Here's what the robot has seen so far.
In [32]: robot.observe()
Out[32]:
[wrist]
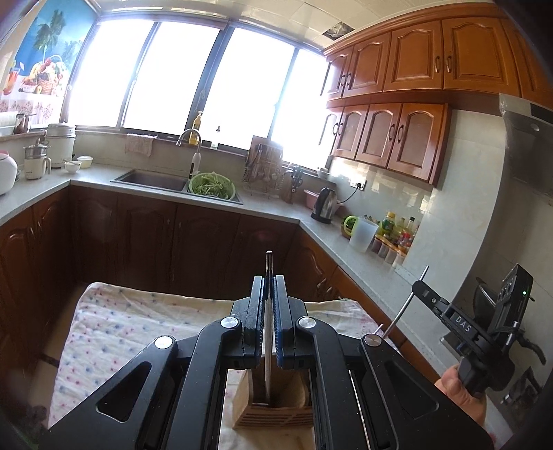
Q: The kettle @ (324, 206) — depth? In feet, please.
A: 4.5 ft from the camera.
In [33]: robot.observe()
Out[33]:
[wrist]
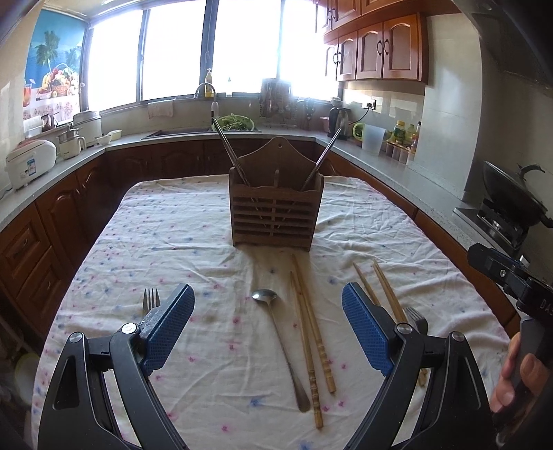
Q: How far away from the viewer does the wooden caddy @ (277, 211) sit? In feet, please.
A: The camera is 1.1 ft from the wooden caddy @ (277, 211).
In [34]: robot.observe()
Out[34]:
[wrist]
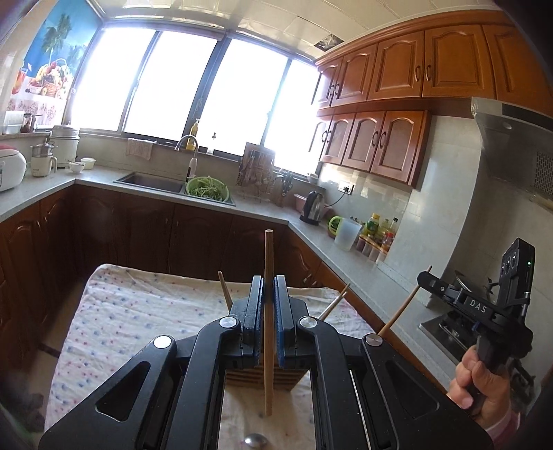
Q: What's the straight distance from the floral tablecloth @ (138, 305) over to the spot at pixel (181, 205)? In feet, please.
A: Just about 2.7 ft.
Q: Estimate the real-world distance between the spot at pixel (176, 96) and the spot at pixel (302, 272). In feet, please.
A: Estimated: 5.8 ft.
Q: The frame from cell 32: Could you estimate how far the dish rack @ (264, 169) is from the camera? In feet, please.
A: Around 4.9 ft.
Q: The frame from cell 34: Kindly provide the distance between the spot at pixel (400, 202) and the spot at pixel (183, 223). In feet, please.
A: About 4.5 ft apart.
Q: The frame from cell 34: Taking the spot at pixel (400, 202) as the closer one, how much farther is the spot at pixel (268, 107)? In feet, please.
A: The spot at pixel (268, 107) sits 2.1 ft further back.
